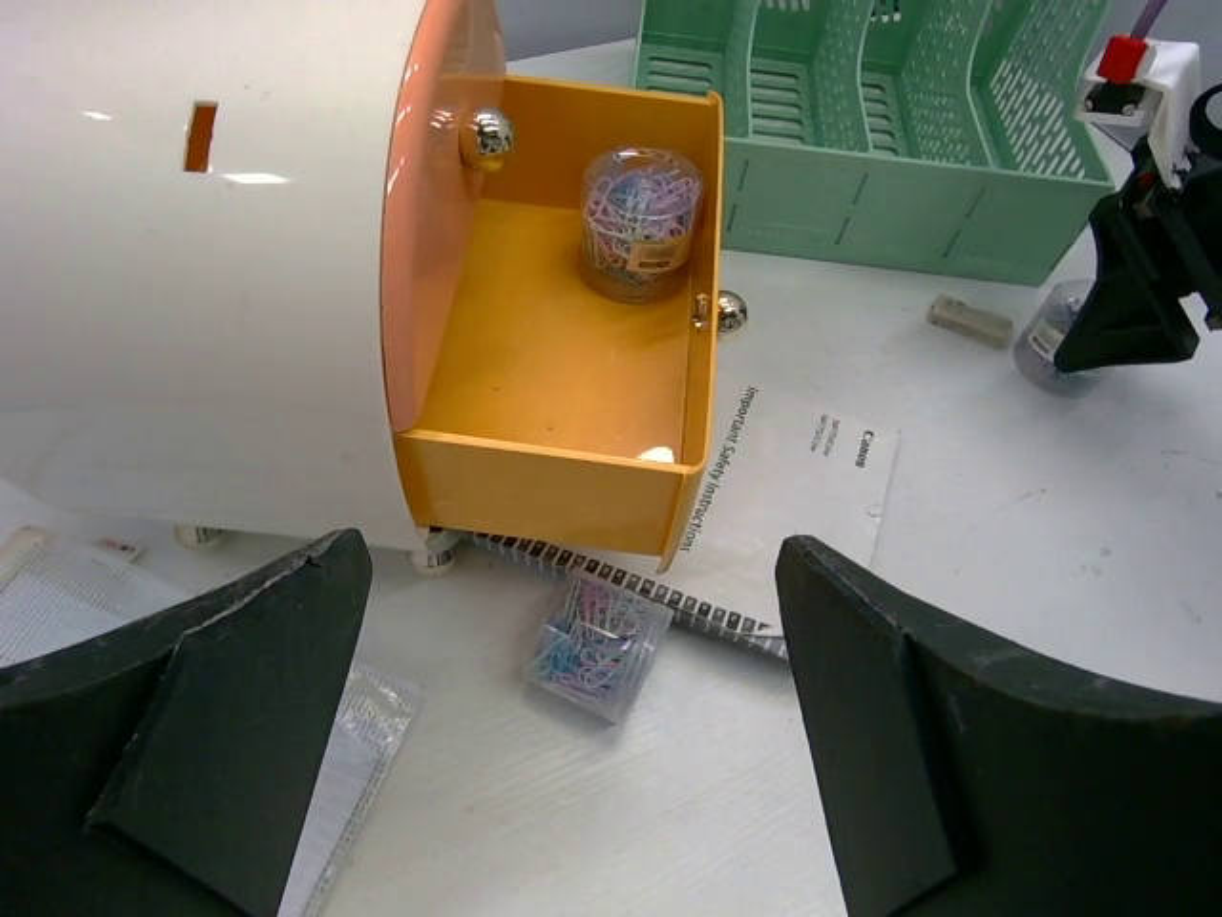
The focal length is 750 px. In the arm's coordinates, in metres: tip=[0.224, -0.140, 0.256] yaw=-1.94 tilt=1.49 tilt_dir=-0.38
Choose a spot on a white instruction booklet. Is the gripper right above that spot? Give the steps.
White instruction booklet: pixel (802, 480)
Going straight down, the gripper lands at: (541, 796)
Offset right in the picture ≈ 0.147 m
Offset up in the picture ≈ 0.175 m
Picture right, in the arm's axes = (cos(yaw), sin(yaw)) = (cos(-1.94), sin(-1.94)) = (-0.361, -0.933)
Picture up, in the arm's axes = (-sin(yaw), cos(yaw)) = (0.933, -0.361)
Move = offset right · picture right + offset up · picture up = 0.147 · (-0.361, -0.933) + 0.175 · (0.933, -0.361) = (0.110, -0.200) m
New position = tip + move = (0.224, -0.140) + (0.110, -0.200) = (0.334, -0.340) m
Distance to move = √(0.110² + (-0.200)²) = 0.228 m
Lined up (within 0.02 m)? 0.228 ≥ 0.02, so no
